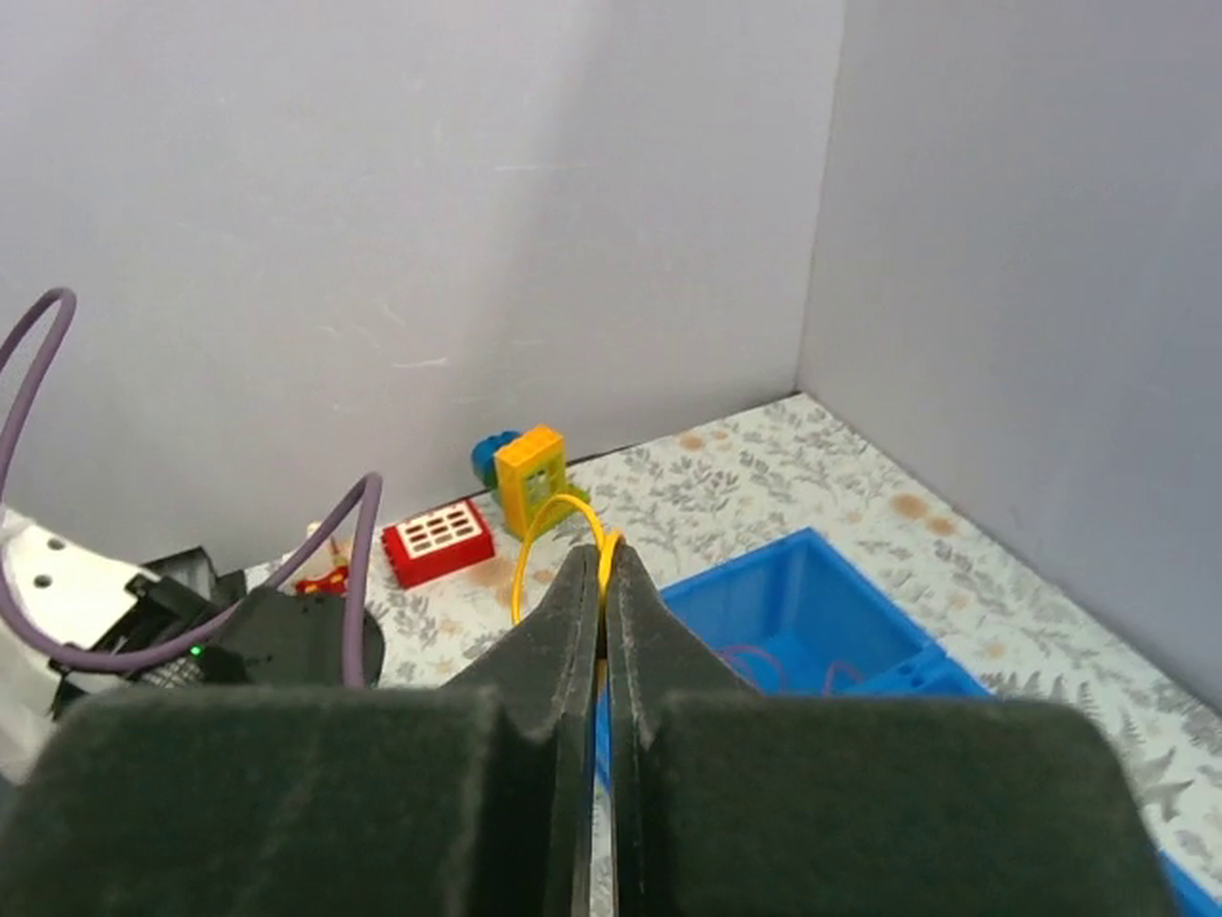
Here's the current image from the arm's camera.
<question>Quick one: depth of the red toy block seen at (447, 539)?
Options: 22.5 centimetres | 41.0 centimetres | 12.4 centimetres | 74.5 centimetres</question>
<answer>74.5 centimetres</answer>
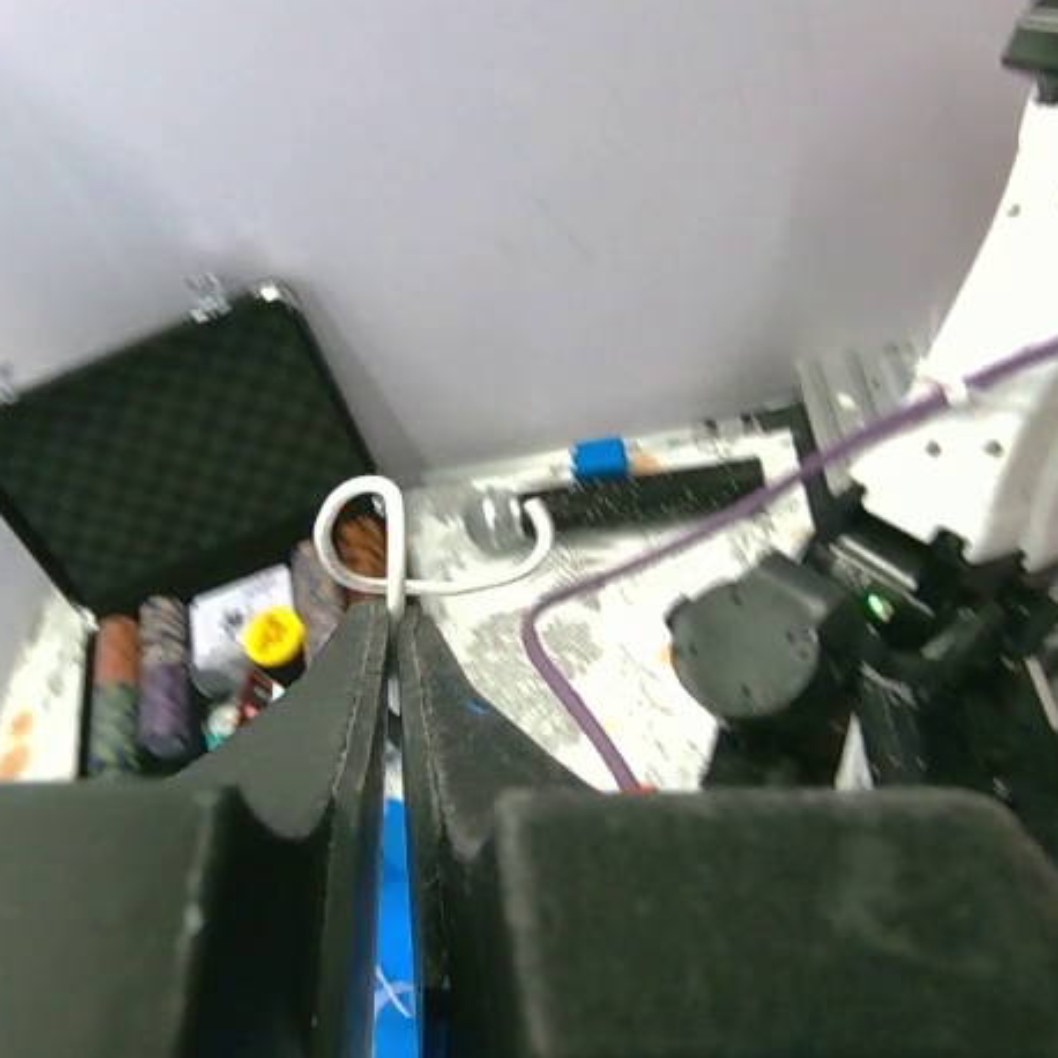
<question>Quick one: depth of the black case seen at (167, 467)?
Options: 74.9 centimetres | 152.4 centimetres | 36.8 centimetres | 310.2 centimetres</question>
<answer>74.9 centimetres</answer>
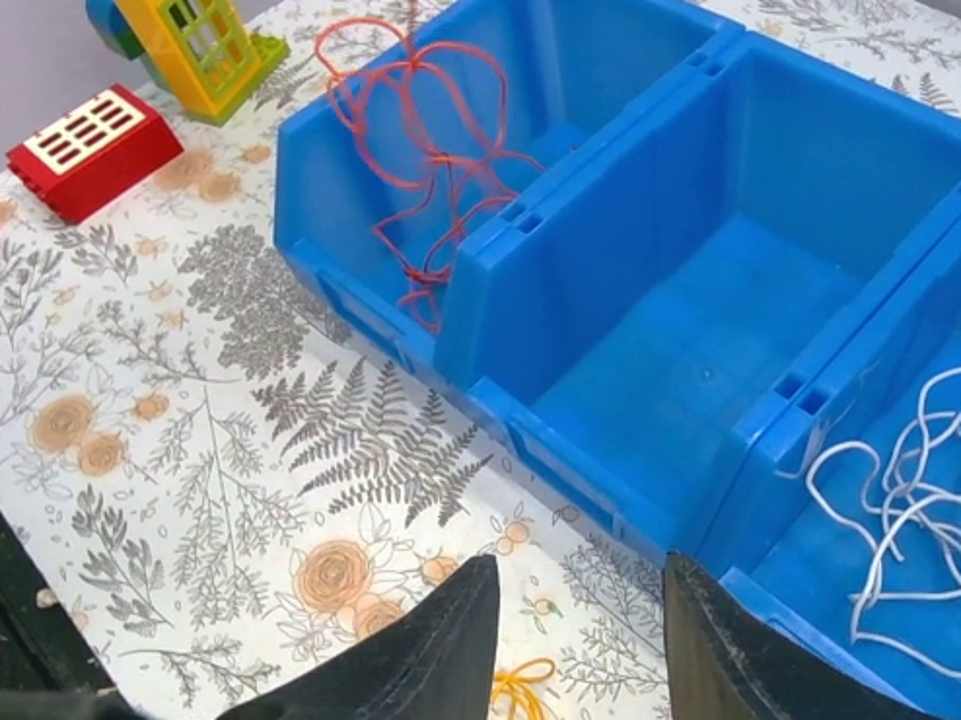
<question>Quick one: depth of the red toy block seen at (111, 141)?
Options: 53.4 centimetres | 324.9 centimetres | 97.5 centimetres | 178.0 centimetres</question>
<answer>53.4 centimetres</answer>
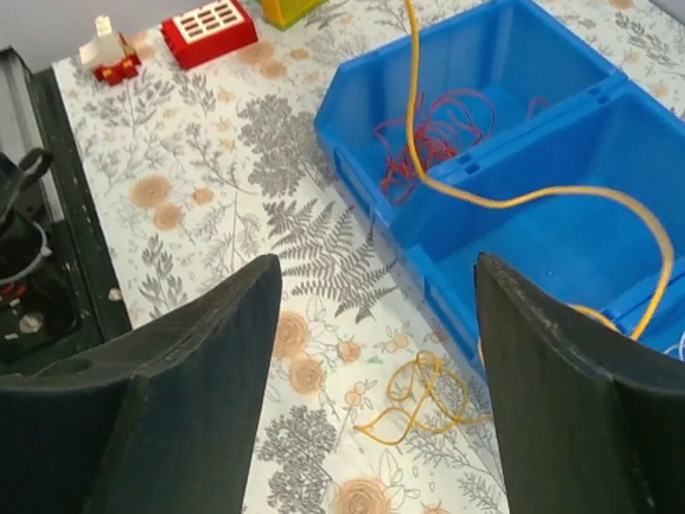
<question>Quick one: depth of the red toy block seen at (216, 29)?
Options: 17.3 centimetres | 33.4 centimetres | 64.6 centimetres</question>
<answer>64.6 centimetres</answer>
